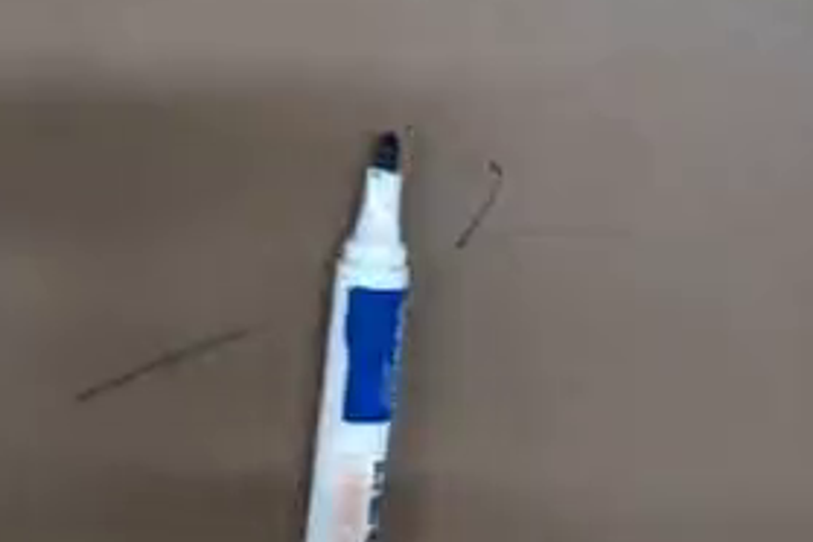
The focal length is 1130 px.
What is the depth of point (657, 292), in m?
0.237
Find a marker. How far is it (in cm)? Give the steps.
Pixel: (371, 269)
Edges: (315, 442), (387, 450)
Span in pixels = sqrt((387 - 315)^2 + (450 - 442)^2) = 72 px
Real span: about 1.5 cm
Distance from the camera = focal length * real span / span in pixels = 1130 * 1.5 / 72 = 23.5 cm
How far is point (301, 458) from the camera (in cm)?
24.8
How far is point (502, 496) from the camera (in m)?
0.249
